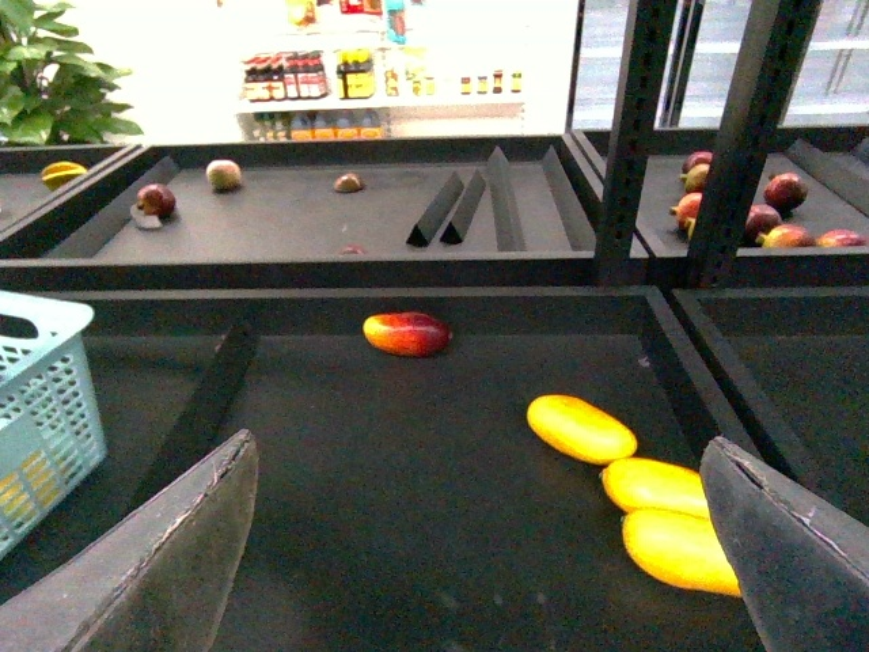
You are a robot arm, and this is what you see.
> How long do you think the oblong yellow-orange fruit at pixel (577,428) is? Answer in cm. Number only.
12.4
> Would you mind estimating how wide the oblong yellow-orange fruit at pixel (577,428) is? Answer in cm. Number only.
6.1
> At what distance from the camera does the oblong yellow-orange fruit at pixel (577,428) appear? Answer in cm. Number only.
60.3
